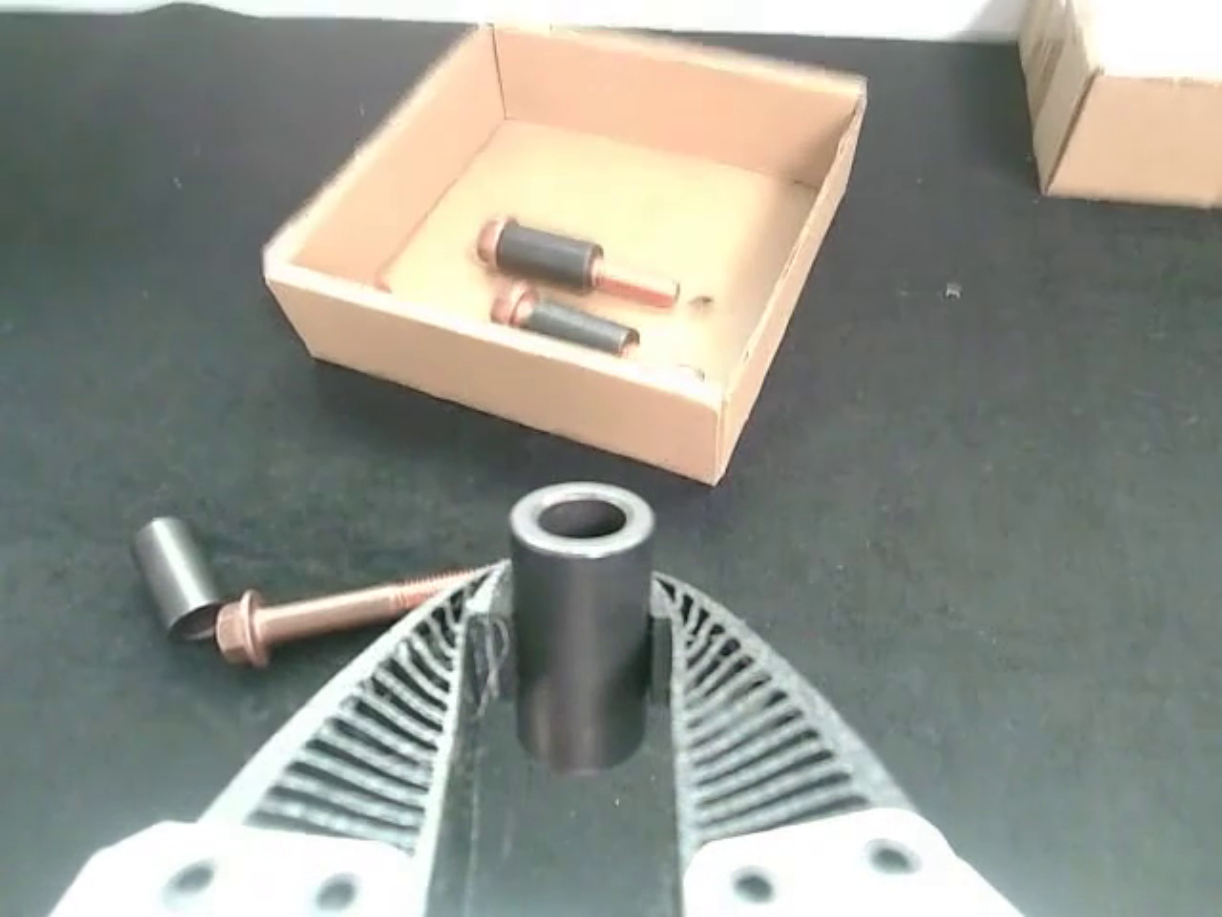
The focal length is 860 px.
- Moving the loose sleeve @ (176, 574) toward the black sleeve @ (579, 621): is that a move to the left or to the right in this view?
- Right.
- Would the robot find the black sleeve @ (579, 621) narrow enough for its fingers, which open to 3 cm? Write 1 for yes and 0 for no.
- 1
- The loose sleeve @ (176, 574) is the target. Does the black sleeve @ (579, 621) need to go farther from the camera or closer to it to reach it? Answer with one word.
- Farther.
